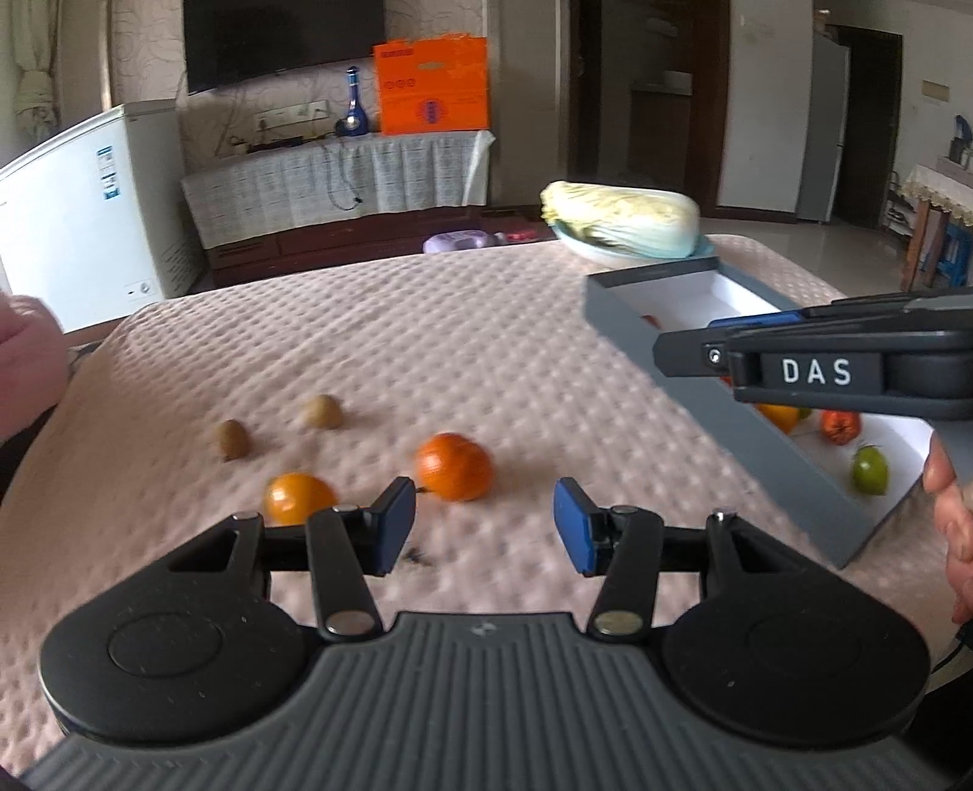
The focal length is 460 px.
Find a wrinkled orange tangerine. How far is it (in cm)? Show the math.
Pixel: (455, 466)
Edge pixels: (415, 467), (494, 467)
Apparent span = 494 − 415 = 79 px
Real span ≈ 4.2 cm
Distance = focal length × real span / apparent span = 460 × 4.2 / 79 = 24.5 cm
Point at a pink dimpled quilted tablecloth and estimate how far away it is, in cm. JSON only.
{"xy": [487, 341], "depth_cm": 37.5}
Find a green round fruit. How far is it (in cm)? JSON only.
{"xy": [870, 472], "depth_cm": 20.5}
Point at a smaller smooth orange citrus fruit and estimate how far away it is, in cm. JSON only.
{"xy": [298, 499], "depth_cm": 21.0}
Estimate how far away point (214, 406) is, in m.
0.306
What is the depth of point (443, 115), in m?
1.496
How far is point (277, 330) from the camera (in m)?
0.400
